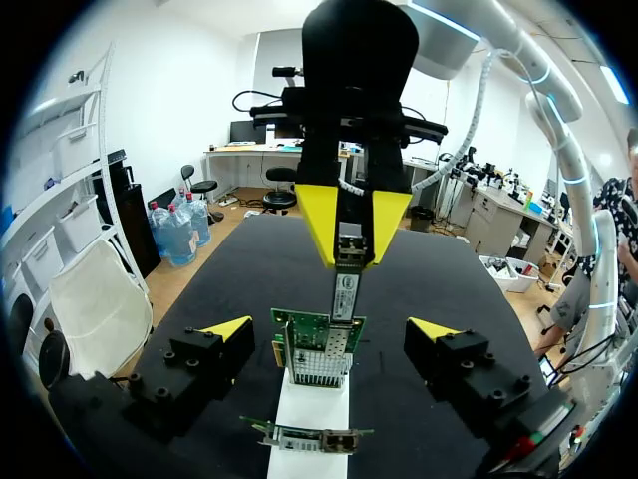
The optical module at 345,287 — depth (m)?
0.111 m

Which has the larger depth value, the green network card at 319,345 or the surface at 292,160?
the surface at 292,160

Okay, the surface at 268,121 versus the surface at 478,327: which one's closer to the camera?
the surface at 268,121

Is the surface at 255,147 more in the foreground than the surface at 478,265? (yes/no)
no

